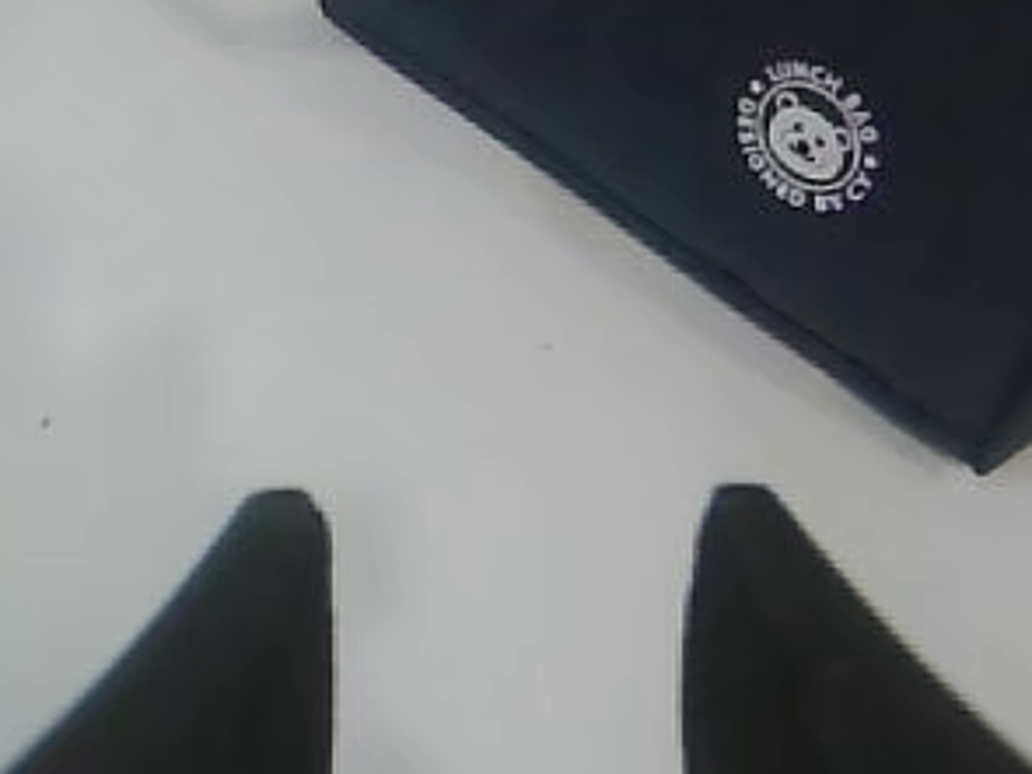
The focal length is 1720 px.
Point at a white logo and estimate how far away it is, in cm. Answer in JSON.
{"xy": [806, 127], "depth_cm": 38.5}
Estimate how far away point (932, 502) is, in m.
0.411
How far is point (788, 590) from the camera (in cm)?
10.2
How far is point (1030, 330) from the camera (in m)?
0.379
